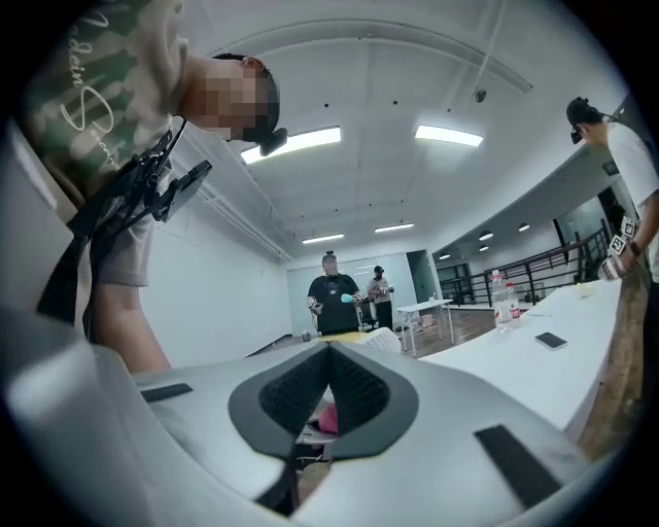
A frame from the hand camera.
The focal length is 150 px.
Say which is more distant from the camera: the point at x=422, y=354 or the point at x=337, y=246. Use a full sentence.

Between the point at x=337, y=246 and the point at x=422, y=354, the one that lies farther from the camera is the point at x=337, y=246.

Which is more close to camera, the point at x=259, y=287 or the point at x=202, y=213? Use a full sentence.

Comparing the point at x=259, y=287 and the point at x=202, y=213, the smaller distance from the camera belongs to the point at x=202, y=213.

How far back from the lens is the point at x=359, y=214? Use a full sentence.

Measured from the camera, the point at x=359, y=214 is 4.55 metres away.

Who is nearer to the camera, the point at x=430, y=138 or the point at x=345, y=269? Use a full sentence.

Between the point at x=430, y=138 and the point at x=345, y=269, the one that comes first in depth is the point at x=430, y=138.

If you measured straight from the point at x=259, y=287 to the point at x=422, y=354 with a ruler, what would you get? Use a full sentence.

The vector from the point at x=259, y=287 to the point at x=422, y=354 has a length of 3.66 metres.

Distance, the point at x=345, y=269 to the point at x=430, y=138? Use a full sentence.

The Euclidean distance from the point at x=345, y=269 to the point at x=430, y=138 measures 4.14 metres.

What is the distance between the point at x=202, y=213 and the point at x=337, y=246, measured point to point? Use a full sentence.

Going straight from the point at x=202, y=213 to the point at x=337, y=246 covers 3.97 metres.

